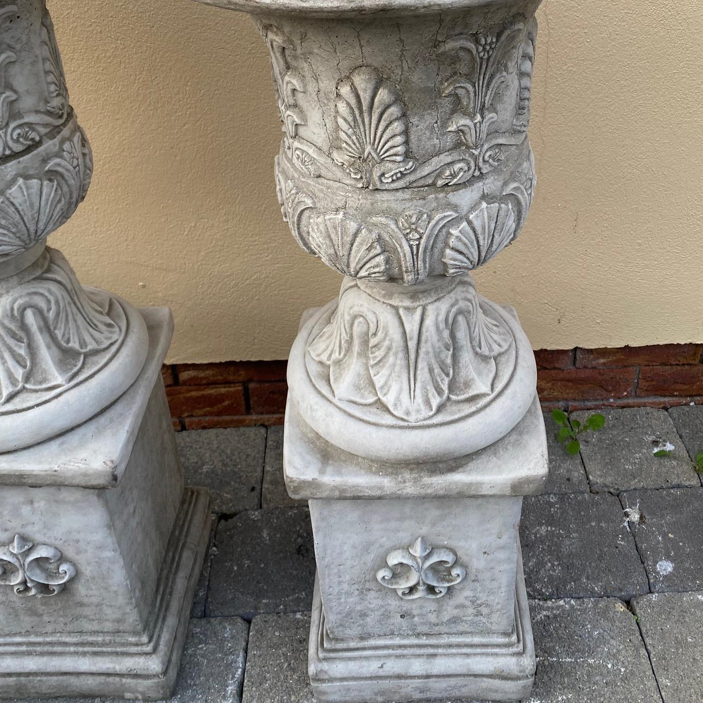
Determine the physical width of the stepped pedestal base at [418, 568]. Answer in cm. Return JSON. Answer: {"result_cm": 28.7}
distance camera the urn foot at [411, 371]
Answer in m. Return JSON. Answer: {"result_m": 1.240}
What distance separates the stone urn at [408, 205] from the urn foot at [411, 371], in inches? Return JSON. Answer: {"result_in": 9.3}
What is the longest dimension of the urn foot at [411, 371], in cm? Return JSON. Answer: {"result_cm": 29.5}
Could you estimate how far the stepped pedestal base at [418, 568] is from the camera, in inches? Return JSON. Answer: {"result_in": 50.9}
